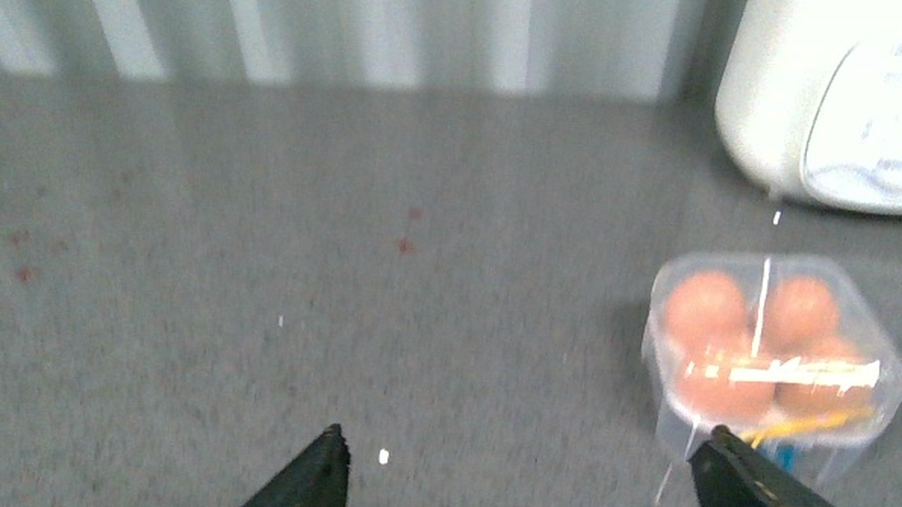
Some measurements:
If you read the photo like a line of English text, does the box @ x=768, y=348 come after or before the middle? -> After.
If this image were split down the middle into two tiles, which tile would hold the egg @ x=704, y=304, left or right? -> Right.
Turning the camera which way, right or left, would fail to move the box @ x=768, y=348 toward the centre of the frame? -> Left.
